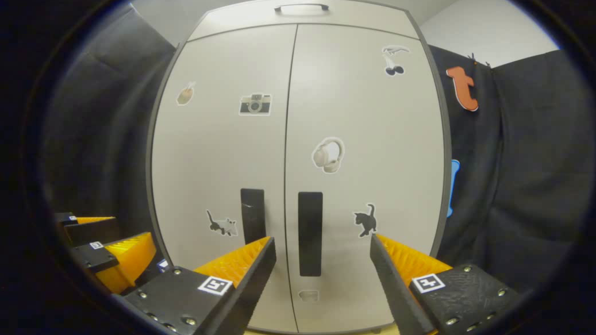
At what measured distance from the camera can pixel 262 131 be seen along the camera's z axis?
9.88 inches

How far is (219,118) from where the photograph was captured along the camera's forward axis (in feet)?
0.845

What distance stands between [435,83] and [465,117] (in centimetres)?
51.2

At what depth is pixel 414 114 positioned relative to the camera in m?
0.234

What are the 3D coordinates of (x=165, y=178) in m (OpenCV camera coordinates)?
(-0.238, 0.025, 0.269)

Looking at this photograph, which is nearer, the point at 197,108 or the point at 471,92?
the point at 197,108

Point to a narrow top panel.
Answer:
(298, 14)

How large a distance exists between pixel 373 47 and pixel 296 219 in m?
0.351

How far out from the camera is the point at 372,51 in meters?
0.244

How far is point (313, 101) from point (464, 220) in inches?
29.79

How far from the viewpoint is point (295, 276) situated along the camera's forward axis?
0.818 feet

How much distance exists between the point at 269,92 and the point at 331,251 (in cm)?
28.1

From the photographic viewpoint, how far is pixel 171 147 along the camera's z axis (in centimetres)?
26.8

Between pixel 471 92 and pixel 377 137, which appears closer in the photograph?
pixel 377 137

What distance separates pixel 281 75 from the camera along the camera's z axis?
0.253 metres

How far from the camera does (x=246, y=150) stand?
25.2 cm

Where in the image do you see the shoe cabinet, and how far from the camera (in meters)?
(298, 141), 0.248 meters

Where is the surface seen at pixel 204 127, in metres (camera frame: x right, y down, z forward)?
(-0.150, -0.069, 0.260)

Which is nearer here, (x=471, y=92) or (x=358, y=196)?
(x=358, y=196)
